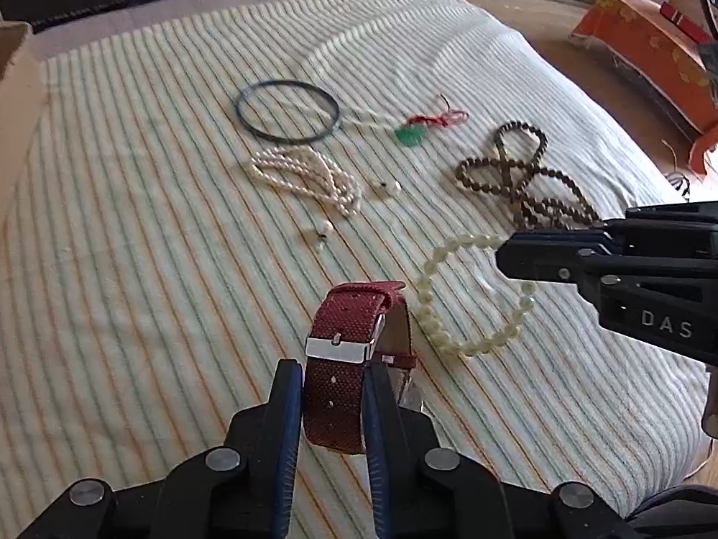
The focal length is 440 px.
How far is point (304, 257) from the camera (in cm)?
22.2
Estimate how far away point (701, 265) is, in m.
0.12
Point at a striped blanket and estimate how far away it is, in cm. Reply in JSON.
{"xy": [153, 286], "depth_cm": 19.5}
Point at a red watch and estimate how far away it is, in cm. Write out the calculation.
Position in the image: (361, 325)
Endpoints: (356, 454), (364, 282)
Size in the image = sqrt((364 - 356)**2 + (454 - 282)**2) = 172 px
Physical size ~ 5.4 cm
Distance from the camera = focal length * physical size / size in the image = 440 * 5.4 / 172 = 13.8 cm
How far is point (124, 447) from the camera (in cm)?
15.4
